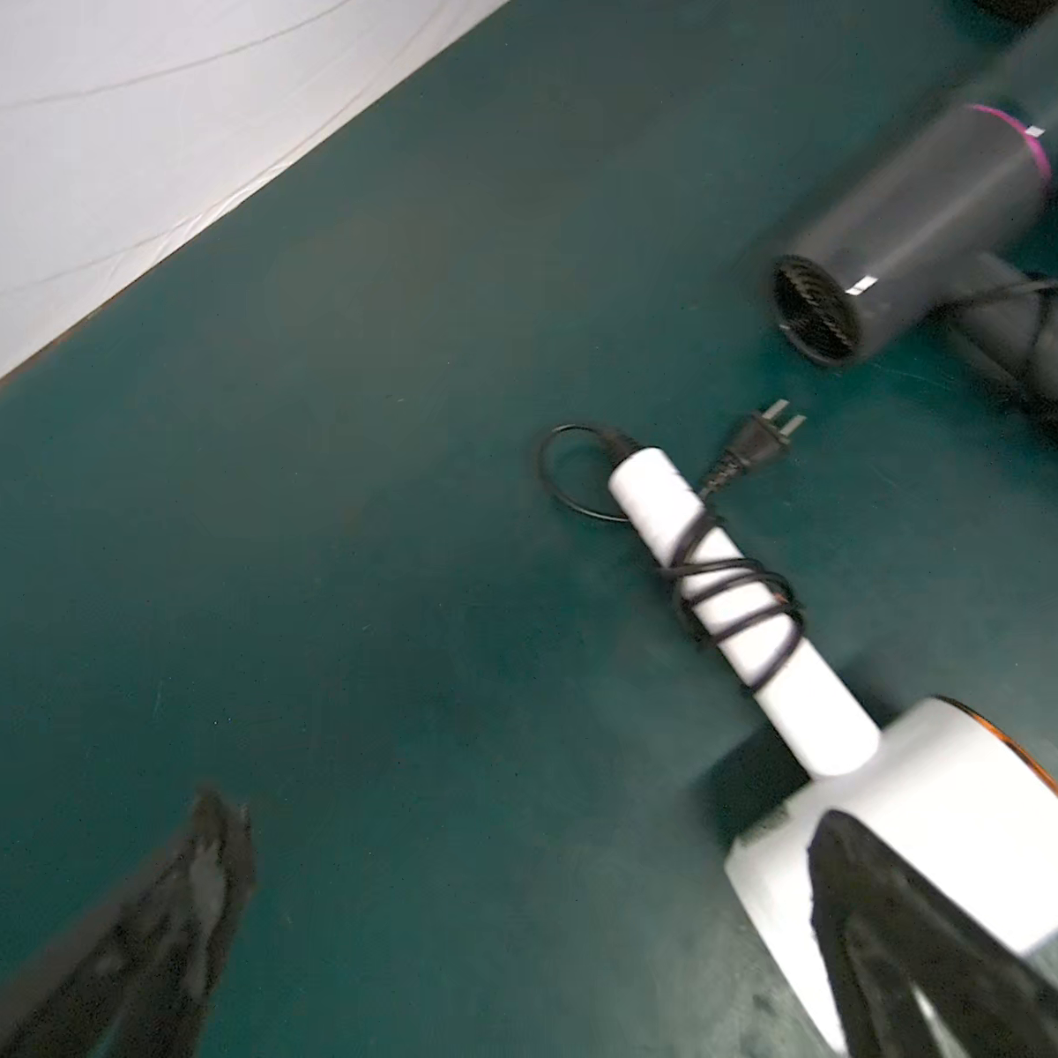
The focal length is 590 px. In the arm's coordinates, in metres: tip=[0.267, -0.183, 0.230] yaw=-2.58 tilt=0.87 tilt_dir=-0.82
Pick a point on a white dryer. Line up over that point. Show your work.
White dryer: pixel (922, 824)
Where the gripper would land: (622, 788)
Gap right in the picture ≈ 0.114 m
Gap up in the picture ≈ -0.009 m
Picture right, in the arm's axes = (cos(yaw), sin(yaw)) = (cos(-2.58), sin(-2.58)) = (-0.846, -0.533)
Picture up, in the arm's axes = (-sin(yaw), cos(yaw)) = (0.533, -0.846)
Move = gap right · picture right + gap up · picture up = 0.114 · (-0.846, -0.533) + (-0.009) · (0.533, -0.846) = (-0.101, -0.053) m
New position = tip + move = (0.267, -0.183) + (-0.101, -0.053) = (0.166, -0.236) m
Distance to move = √((-0.101)² + (-0.053)²) = 0.114 m
Lined up already (within 0.02 m)? 0.114 ≥ 0.02, so no
